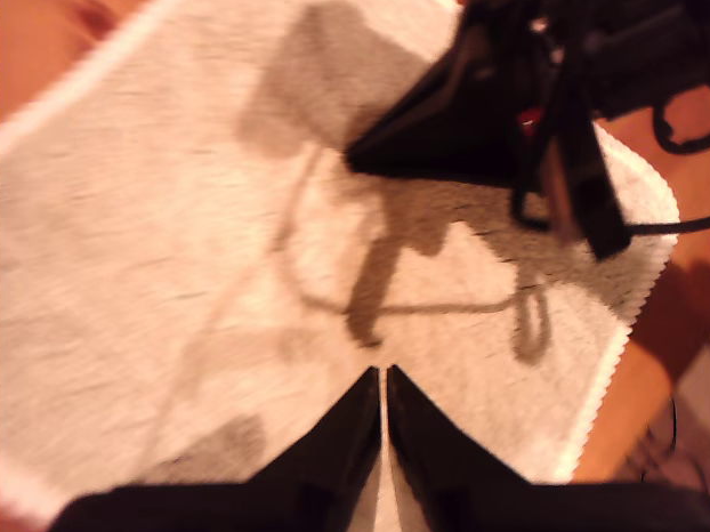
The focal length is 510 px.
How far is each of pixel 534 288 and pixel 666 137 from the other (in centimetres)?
14.5

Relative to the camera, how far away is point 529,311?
248 mm

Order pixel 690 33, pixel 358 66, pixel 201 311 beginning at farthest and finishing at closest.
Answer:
pixel 358 66
pixel 201 311
pixel 690 33

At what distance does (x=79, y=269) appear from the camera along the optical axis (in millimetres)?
185

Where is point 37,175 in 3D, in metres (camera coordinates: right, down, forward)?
(-0.112, -0.032, 0.187)

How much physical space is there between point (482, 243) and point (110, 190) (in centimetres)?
16.1

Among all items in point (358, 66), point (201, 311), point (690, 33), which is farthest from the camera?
point (358, 66)

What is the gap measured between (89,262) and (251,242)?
5.7 centimetres

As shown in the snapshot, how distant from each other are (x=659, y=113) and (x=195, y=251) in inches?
11.16

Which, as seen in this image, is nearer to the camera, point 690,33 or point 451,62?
point 690,33

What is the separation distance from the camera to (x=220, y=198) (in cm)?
20.8

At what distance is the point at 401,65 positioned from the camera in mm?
255

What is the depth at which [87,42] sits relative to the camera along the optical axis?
205 mm

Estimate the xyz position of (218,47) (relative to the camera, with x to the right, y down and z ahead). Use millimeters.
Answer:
(-58, -93, 223)

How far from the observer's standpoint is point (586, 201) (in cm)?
14.5

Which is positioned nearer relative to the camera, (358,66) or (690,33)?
(690,33)

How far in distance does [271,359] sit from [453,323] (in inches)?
3.30

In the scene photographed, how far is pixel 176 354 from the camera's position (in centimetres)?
18.9

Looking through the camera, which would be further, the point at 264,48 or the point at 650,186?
the point at 650,186

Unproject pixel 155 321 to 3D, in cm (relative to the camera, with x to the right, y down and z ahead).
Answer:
(-7.2, 2.0, 18.9)

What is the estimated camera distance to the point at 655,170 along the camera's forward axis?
301 mm

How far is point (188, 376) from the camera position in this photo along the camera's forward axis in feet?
0.62

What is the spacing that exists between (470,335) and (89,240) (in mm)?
160
